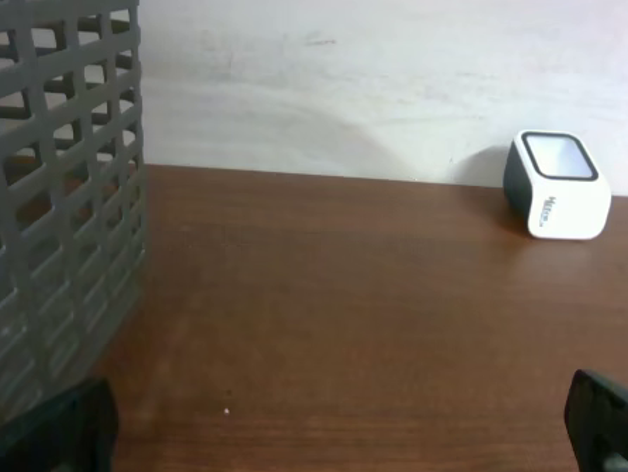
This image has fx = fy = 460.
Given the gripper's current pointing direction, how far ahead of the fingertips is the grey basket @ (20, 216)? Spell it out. Eleven centimetres
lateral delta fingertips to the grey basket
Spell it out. Left: fourteen centimetres
